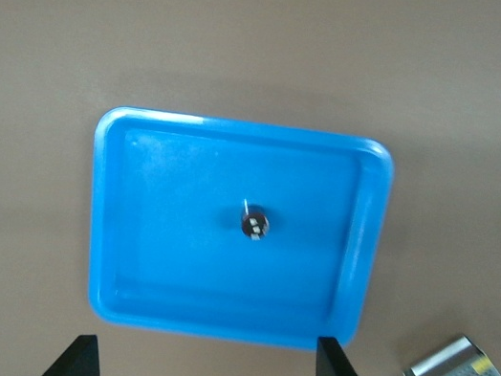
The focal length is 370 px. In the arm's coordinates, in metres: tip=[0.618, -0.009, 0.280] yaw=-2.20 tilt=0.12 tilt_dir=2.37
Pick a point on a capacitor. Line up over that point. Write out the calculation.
Capacitor: pixel (255, 221)
Where the gripper would land: (226, 218)
Gap right in the picture ≈ 0.034 m
Gap up in the picture ≈ 0.005 m
Picture right, in the arm's axes = (cos(yaw), sin(yaw)) = (cos(-2.20), sin(-2.20)) = (-0.589, -0.808)
Picture up, in the arm's axes = (-sin(yaw), cos(yaw)) = (0.808, -0.589)
Move = gap right × picture right + gap up × picture up = 0.034 × (-0.589, -0.808) + 0.005 × (0.808, -0.589) = (-0.016, -0.030) m
New position = tip + move = (0.618, -0.009) + (-0.016, -0.030) = (0.602, -0.039) m
Distance to move = √((-0.016)² + (-0.030)²) = 0.034 m
Lined up before the move (within 0.02 m)? 0.034 ≥ 0.02, so no
